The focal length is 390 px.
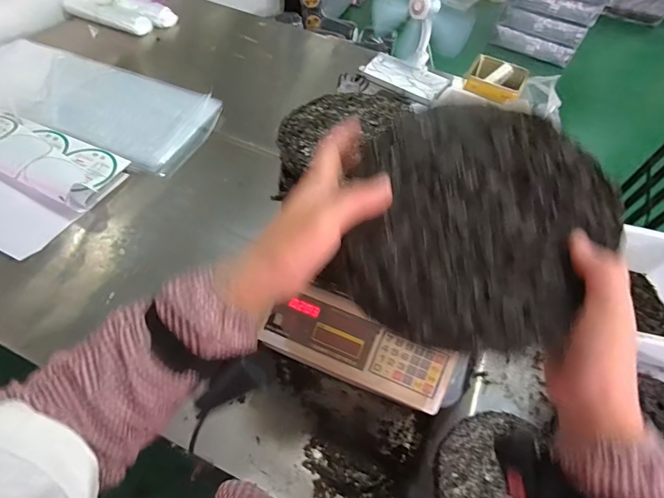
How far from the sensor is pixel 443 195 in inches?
11.99

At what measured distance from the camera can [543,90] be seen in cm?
137.7

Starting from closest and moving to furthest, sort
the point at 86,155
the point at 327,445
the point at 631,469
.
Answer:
the point at 631,469 < the point at 327,445 < the point at 86,155

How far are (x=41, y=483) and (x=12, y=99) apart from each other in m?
1.35

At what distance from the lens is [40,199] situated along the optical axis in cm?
120.4

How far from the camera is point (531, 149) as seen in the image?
12.38 inches

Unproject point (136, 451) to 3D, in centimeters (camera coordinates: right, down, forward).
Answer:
(-16.2, 16.7, 32.6)

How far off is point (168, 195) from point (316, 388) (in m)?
0.68

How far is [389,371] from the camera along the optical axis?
632mm

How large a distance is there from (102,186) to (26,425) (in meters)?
0.92

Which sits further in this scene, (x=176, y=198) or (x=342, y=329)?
(x=176, y=198)

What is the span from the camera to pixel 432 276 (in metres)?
0.29

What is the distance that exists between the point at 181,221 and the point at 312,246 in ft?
2.97

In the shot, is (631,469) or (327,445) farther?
(327,445)

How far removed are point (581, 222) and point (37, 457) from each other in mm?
416

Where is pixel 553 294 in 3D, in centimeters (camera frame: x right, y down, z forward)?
(16.0, 3.3, 28.4)

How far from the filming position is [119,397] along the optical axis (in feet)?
0.96

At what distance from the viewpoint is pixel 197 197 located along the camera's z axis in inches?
43.99

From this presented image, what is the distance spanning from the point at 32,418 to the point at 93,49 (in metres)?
1.75

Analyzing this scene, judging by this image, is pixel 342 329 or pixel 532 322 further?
pixel 342 329

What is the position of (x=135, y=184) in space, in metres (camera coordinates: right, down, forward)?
(-0.547, -0.180, 1.097)

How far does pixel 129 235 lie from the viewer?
99.5 cm

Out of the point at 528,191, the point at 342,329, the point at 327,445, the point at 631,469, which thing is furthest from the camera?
the point at 327,445
